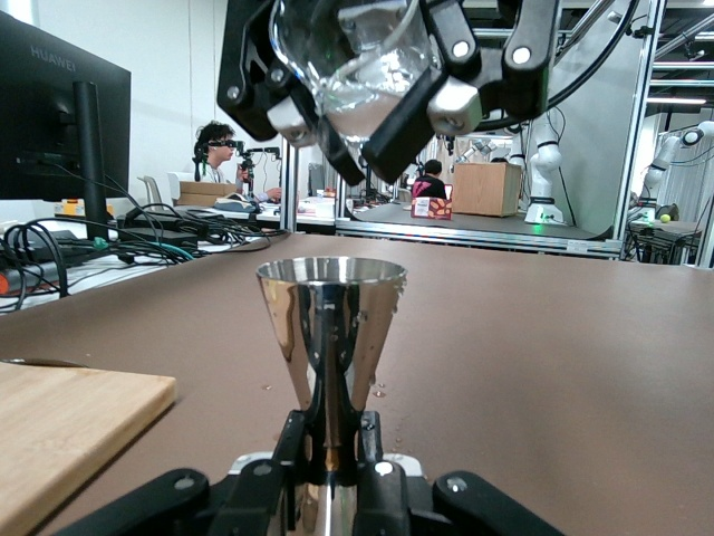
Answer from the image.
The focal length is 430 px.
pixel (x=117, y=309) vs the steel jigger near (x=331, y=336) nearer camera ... The steel jigger near (x=331, y=336)
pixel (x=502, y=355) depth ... 46cm
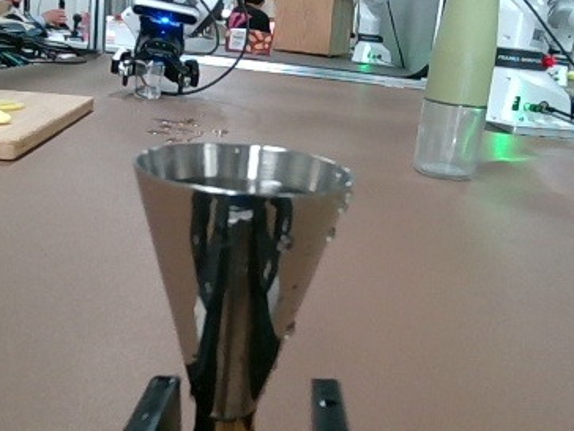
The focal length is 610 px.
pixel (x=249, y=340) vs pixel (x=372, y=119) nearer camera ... Pixel (x=249, y=340)
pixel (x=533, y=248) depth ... 48cm
